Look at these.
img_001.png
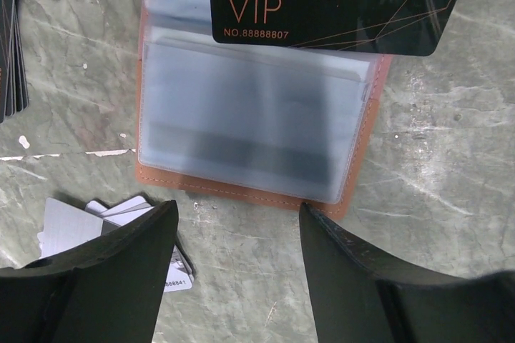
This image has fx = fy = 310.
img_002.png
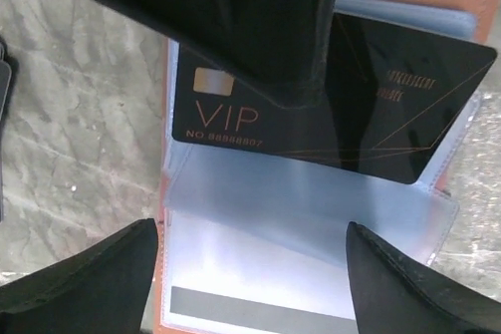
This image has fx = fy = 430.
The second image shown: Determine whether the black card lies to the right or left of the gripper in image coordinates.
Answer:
Right.
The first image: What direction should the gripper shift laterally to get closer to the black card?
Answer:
Right.
